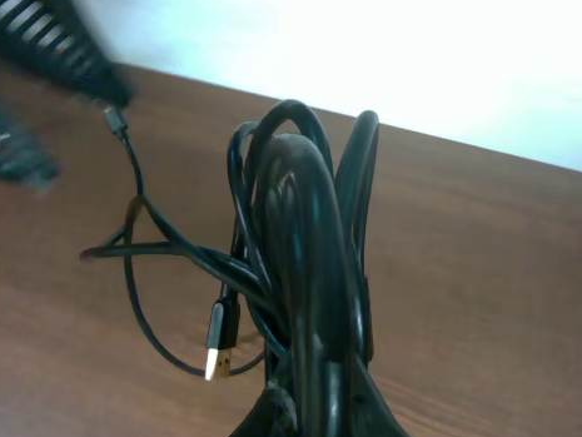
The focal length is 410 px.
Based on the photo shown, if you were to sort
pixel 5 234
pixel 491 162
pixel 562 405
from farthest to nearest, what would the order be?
pixel 491 162, pixel 5 234, pixel 562 405

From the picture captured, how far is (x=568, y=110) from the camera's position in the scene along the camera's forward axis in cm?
51.7

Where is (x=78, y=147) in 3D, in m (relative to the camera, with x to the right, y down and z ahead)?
(-0.317, -0.107, 0.638)

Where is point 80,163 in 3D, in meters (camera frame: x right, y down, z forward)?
(-0.304, -0.080, 0.617)

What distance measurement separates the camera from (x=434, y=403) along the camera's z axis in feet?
1.302

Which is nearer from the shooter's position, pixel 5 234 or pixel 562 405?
pixel 562 405

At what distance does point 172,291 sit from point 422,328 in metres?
0.290

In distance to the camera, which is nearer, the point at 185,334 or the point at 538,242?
the point at 185,334

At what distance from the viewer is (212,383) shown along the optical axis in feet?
1.381

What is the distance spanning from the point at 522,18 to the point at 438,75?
0.124 meters

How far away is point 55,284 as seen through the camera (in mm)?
497

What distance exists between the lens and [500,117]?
0.562m

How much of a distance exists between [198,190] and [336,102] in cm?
26.2

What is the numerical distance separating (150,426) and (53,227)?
0.963 feet

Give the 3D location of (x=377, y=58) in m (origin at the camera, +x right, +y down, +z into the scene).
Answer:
(0.124, -0.229, 0.571)

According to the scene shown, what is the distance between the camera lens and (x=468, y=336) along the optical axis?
43.6 cm

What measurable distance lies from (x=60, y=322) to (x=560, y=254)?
604mm

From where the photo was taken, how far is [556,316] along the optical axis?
444 mm

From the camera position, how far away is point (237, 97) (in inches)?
27.62

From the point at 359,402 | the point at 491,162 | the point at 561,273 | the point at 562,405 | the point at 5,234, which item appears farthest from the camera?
the point at 491,162

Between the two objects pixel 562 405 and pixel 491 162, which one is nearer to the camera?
pixel 562 405

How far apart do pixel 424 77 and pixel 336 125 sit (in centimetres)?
15.6

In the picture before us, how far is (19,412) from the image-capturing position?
0.414 meters
